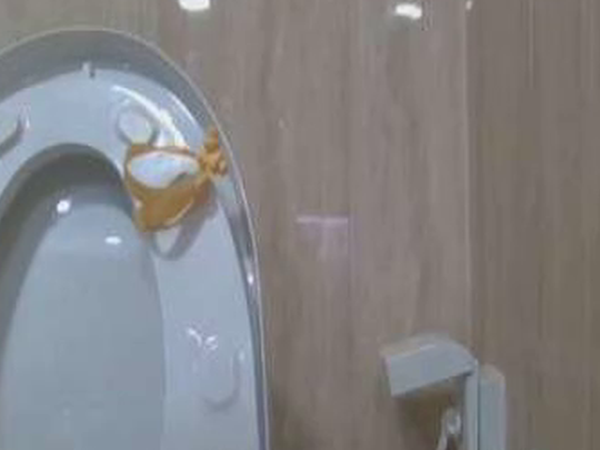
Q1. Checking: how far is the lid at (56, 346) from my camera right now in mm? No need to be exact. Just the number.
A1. 595

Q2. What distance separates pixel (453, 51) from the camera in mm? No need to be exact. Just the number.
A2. 899

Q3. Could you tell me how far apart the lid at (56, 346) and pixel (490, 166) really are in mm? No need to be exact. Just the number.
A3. 536

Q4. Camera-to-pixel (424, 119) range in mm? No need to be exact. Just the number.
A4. 889

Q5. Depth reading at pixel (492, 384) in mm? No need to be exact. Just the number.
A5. 701

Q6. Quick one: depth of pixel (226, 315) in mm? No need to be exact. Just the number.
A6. 537

